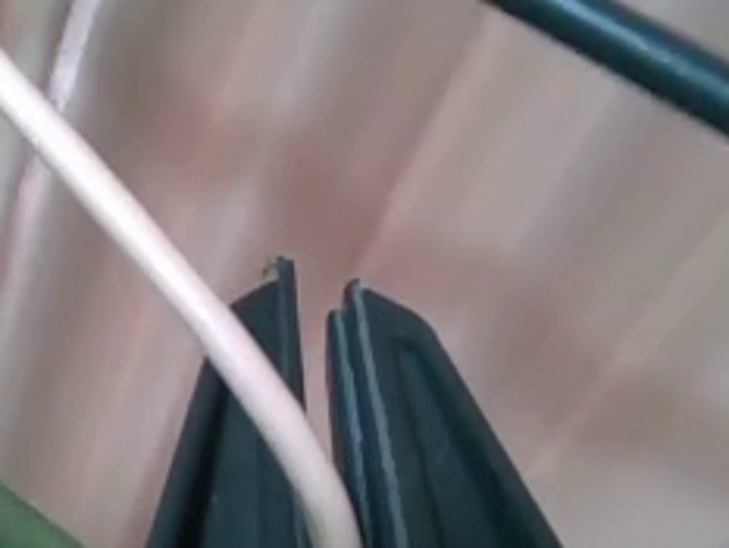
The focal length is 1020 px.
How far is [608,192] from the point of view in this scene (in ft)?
2.259

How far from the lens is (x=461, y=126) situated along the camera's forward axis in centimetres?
69.2

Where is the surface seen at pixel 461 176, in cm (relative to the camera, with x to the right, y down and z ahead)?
(6.4, -6.5, 70.8)

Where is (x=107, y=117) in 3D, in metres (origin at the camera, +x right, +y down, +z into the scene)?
(-0.197, -0.120, 0.770)

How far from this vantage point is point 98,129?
0.778m

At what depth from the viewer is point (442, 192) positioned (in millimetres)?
717

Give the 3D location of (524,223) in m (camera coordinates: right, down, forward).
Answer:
(0.107, -0.033, 0.712)

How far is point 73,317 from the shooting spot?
2.825ft

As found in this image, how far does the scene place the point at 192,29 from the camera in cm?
72.1

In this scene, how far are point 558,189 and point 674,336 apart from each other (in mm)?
132

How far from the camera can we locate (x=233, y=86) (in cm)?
72.8

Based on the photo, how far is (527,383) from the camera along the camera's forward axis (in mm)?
768

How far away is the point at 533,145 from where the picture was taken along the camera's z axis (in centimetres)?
68.7
